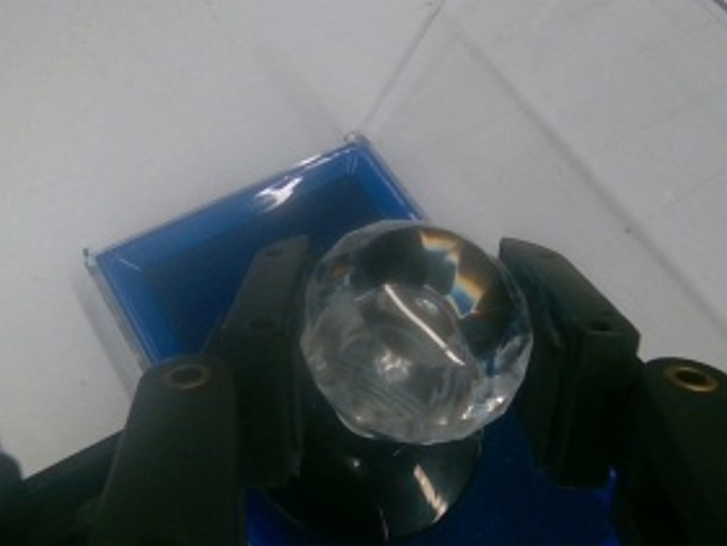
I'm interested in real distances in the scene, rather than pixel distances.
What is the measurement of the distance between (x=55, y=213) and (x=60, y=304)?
0.029 meters

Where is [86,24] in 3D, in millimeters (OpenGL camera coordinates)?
(-97, 87, -195)

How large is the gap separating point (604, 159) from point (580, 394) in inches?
6.16

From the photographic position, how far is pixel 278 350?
0.077 m

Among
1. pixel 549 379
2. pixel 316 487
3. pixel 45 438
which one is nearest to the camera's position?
pixel 549 379

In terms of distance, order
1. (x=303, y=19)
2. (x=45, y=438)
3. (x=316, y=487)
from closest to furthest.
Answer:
(x=316, y=487) < (x=45, y=438) < (x=303, y=19)

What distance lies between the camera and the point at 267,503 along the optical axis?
105 millimetres

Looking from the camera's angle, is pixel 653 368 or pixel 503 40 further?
pixel 503 40

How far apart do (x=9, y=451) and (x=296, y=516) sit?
0.078m

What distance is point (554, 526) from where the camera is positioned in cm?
13.4

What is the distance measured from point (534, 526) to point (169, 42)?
0.190 m

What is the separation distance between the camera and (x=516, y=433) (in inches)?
5.57

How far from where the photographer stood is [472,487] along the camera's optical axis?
13.4 cm

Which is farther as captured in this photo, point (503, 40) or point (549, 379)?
point (503, 40)

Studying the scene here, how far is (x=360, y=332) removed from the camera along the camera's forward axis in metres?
0.088

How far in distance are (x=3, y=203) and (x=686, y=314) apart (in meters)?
0.215

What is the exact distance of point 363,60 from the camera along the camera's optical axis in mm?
211

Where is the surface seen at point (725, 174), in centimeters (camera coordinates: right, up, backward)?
(14.0, 3.8, -21.7)

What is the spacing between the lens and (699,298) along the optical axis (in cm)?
18.9

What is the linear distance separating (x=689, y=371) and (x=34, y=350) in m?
0.147

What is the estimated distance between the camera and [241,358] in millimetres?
77

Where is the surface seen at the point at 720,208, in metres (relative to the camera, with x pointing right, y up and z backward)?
(0.133, 0.024, -0.209)

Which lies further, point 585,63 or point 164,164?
point 585,63
